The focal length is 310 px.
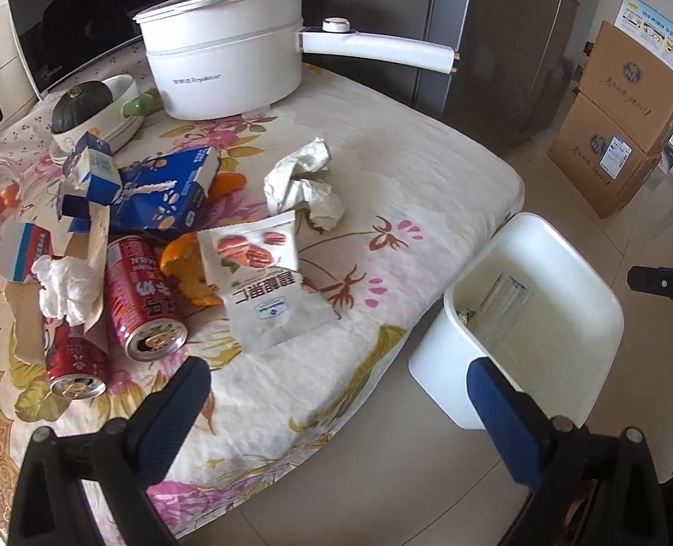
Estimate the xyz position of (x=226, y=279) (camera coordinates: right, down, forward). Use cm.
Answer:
(-7.9, 0.5, 20.8)

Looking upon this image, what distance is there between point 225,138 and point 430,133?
0.832 ft

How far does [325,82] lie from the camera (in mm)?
412

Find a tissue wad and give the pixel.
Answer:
(65, 289)

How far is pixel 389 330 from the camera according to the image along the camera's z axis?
21.2 cm

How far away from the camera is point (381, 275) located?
0.765 ft

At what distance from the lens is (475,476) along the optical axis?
40.0 cm

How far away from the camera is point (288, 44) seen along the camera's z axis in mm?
300

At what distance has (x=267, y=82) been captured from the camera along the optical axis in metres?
0.33

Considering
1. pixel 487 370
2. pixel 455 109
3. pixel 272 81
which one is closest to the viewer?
pixel 487 370

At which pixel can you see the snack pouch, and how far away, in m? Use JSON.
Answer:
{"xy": [262, 284], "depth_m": 0.197}

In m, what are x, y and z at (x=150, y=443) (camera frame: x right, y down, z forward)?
(-0.050, 0.046, 0.061)

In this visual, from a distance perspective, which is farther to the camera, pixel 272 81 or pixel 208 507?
pixel 272 81

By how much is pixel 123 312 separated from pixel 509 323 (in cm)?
51.4

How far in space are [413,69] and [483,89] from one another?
0.15m

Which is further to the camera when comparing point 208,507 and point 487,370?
point 208,507

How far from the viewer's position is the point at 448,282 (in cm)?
23.9

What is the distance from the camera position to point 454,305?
11.36 inches

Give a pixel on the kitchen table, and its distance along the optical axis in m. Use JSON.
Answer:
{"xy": [401, 180], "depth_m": 0.292}

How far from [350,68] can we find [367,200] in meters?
0.50
